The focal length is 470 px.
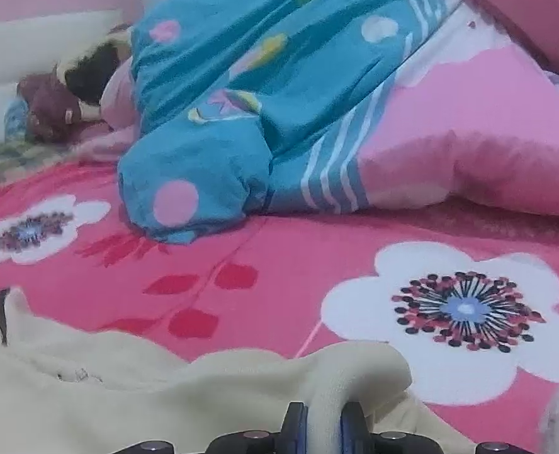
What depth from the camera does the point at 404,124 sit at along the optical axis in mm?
551

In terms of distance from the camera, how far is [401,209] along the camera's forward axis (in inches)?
23.49

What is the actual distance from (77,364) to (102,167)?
2.399ft

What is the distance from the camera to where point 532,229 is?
1.748 feet

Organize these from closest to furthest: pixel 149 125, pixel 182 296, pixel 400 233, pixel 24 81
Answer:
pixel 182 296, pixel 400 233, pixel 149 125, pixel 24 81

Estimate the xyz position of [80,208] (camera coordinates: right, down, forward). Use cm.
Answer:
(-33.1, -3.9, 73.9)

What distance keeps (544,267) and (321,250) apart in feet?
0.829

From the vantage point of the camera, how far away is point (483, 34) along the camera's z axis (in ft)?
2.207

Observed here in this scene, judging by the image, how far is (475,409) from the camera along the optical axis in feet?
0.934

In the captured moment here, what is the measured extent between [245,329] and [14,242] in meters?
0.453

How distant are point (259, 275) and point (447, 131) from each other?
26.4cm

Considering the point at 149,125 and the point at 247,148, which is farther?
the point at 149,125

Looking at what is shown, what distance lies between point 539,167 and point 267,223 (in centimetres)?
33.9

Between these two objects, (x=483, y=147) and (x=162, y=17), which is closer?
(x=483, y=147)

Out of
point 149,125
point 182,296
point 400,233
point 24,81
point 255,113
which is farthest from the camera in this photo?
point 24,81

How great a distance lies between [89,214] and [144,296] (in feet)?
0.990

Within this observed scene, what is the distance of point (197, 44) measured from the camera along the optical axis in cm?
81.9

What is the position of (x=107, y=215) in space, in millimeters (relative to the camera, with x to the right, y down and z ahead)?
(-267, -25, 700)

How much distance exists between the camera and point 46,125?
114.8cm

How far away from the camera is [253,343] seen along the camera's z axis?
0.390 m

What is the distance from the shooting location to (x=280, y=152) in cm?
63.1

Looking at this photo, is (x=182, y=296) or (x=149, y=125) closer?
(x=182, y=296)

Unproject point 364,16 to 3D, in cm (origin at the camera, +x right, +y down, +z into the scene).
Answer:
(13.2, -35.9, 73.0)
